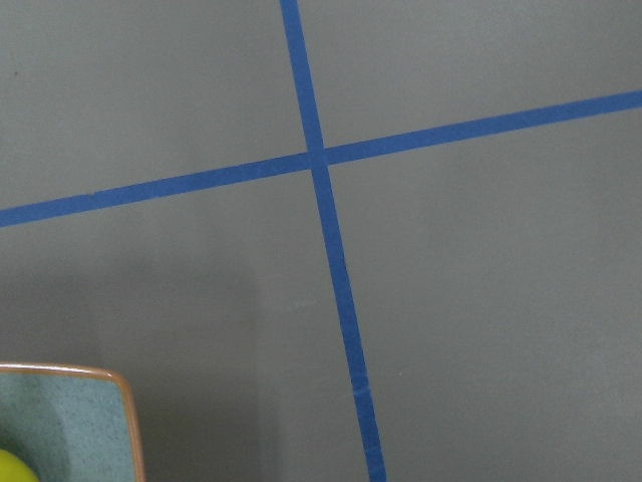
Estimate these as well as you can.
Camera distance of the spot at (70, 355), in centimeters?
about 27.3 cm
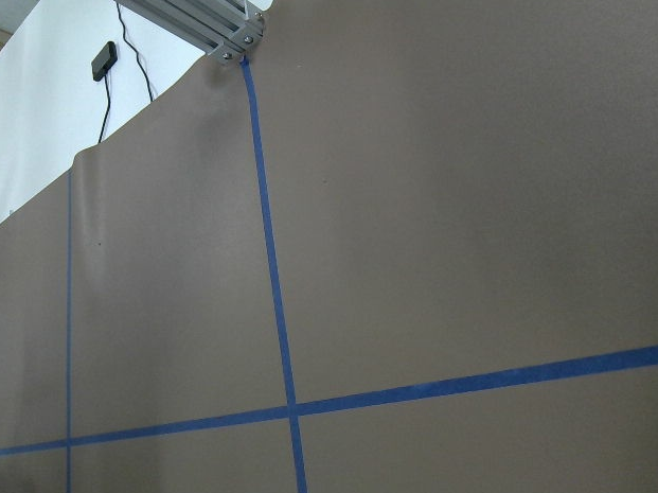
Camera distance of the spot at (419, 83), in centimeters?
about 38.7 cm
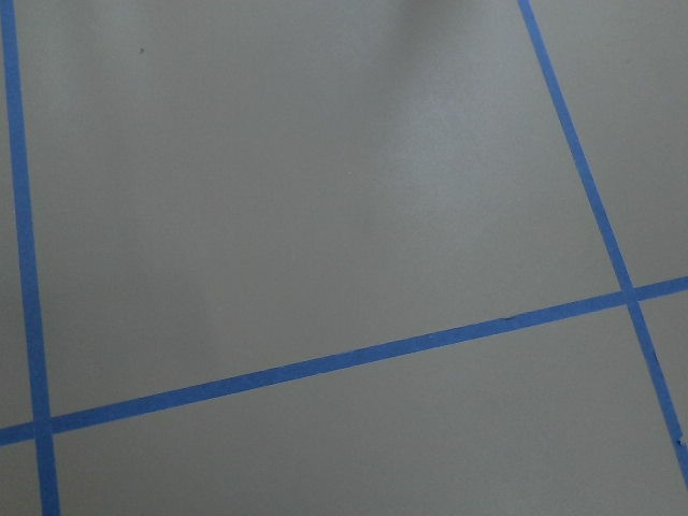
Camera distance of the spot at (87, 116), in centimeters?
about 34.5 cm
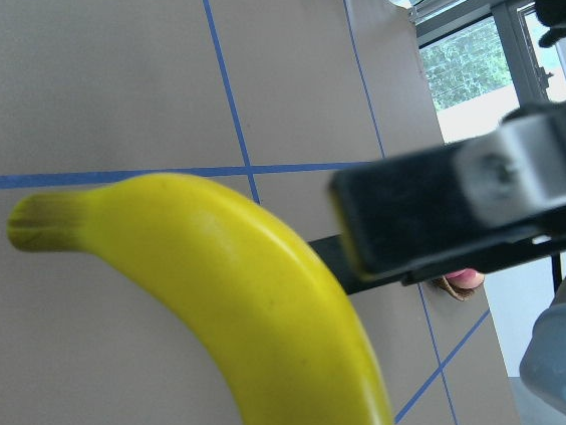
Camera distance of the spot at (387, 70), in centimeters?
about 99.6 cm
